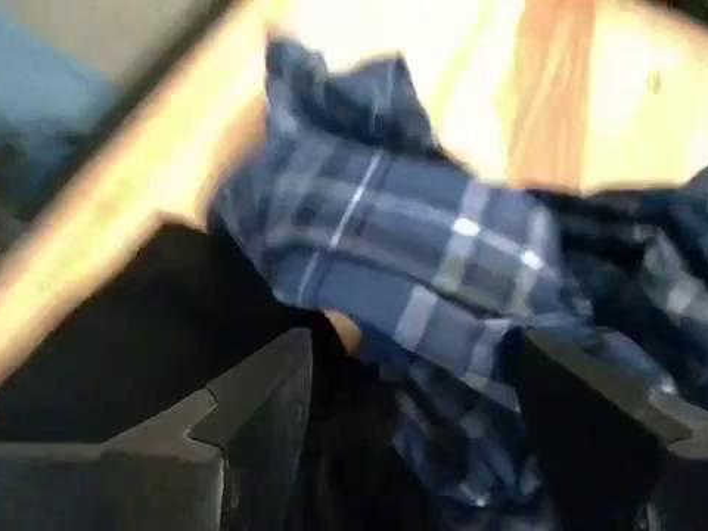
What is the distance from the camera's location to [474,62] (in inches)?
12.18

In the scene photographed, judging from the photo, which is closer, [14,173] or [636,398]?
[636,398]

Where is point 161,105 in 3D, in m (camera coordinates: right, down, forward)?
(-0.102, -0.085, 0.252)

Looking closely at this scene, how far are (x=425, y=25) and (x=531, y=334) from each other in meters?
0.283

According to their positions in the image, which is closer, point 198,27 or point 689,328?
point 689,328

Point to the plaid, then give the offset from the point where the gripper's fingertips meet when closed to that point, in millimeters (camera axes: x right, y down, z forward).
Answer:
[434, 266], offset (5, -19, -4)

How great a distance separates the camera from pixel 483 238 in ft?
0.349

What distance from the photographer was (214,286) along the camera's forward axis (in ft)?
0.661

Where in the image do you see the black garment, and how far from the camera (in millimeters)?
(140, 339), 188 millimeters

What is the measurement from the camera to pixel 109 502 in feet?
0.123

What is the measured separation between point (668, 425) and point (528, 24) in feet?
1.153

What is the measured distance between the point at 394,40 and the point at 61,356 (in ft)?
0.849

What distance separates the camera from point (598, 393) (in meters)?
0.071

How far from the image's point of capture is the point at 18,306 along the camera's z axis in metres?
0.194

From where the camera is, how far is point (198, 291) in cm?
20.0

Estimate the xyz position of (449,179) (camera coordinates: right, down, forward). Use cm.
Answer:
(2.3, -2.0, 11.2)

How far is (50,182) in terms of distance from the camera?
0.723 feet

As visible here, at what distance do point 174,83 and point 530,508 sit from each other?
257mm

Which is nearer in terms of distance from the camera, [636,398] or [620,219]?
[636,398]
